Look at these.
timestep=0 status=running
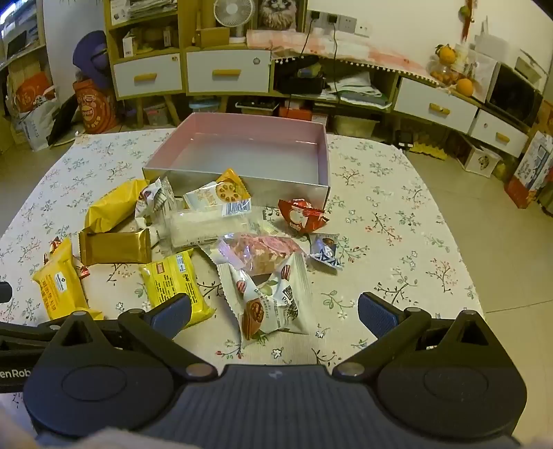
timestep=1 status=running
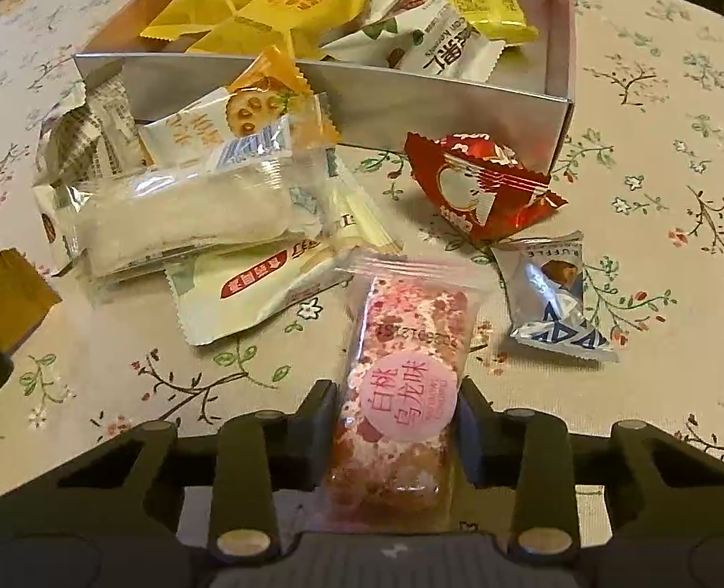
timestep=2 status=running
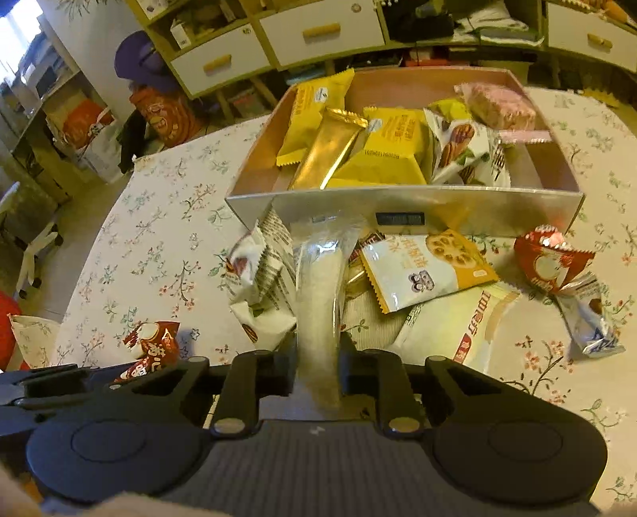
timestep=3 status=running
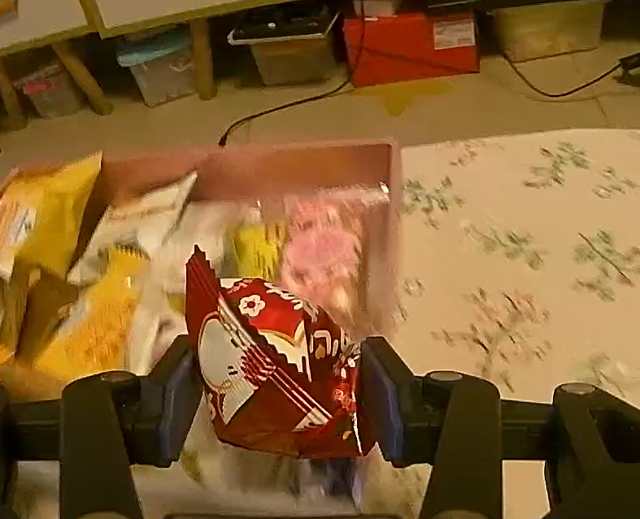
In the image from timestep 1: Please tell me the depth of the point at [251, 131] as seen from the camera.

18.8 cm

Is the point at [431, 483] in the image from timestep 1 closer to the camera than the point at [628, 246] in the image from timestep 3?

Yes

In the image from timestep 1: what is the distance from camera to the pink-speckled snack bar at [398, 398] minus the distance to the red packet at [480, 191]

-3.8 cm

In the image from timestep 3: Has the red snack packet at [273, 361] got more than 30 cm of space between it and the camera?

No

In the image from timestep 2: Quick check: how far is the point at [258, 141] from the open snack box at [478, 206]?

18.8 cm

